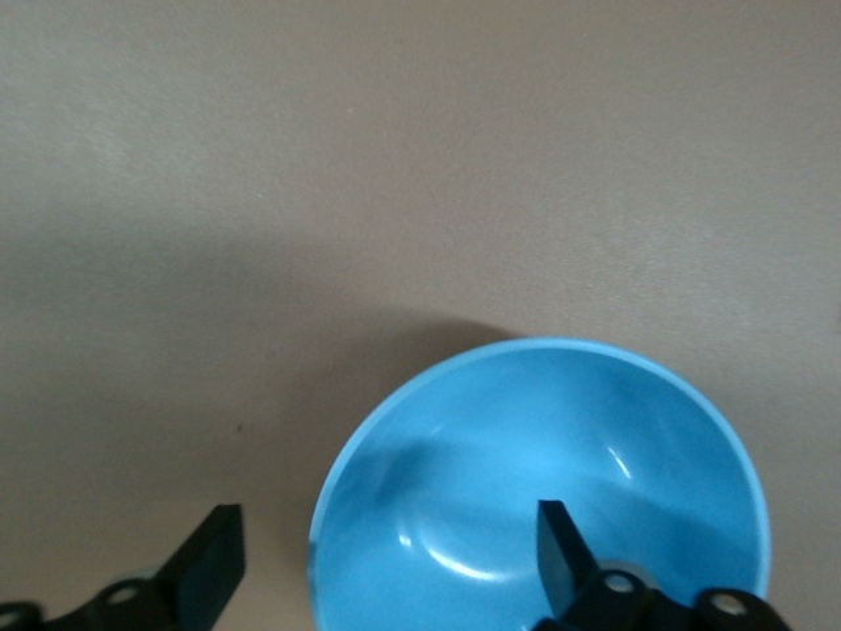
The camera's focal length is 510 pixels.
Question: I'm aiming for the blue bowl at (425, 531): left or right from here?
Answer: Right.

Question: To point my fingers straight at the blue bowl, up or down in my image?
Answer: Down.

